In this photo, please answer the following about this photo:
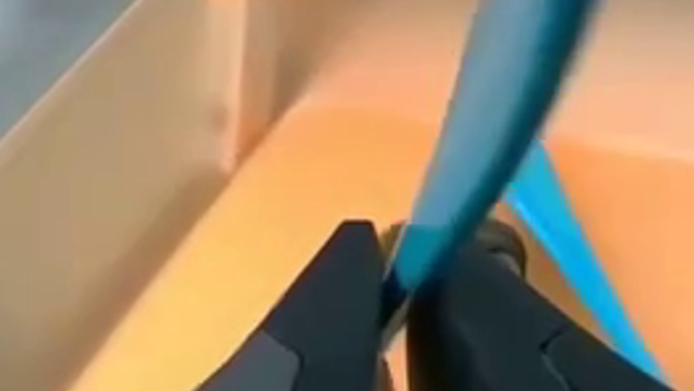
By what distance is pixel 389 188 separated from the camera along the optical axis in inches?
10.01

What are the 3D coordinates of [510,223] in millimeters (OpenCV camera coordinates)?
(40, 6, 219)

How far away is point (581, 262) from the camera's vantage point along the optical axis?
202 mm

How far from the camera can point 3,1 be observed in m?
2.39

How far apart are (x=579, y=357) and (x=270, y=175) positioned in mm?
213

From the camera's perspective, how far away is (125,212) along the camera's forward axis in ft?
0.84

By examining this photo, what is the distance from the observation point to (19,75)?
80.18 inches

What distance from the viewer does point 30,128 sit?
0.23 meters

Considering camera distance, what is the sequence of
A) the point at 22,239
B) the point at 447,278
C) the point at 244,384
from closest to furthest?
the point at 244,384, the point at 447,278, the point at 22,239

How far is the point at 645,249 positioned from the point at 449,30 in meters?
0.09

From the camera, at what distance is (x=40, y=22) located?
2.21m

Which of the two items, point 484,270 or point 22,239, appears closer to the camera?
point 484,270

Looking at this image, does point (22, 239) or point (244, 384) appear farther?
point (22, 239)

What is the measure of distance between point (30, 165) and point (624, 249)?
154 mm

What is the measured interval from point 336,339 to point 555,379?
18 millimetres

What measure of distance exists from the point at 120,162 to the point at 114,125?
1.1 centimetres

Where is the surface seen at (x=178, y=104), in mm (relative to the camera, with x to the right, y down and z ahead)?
(-53, -29, 265)

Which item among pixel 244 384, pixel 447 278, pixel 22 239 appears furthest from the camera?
pixel 22 239

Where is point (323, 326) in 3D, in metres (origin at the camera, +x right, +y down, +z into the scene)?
(-0.002, 0.011, 0.077)

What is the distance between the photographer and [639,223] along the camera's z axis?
0.21 metres

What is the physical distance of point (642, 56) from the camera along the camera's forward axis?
230 mm

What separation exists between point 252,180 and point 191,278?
0.128 ft

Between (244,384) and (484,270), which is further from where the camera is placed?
(484,270)
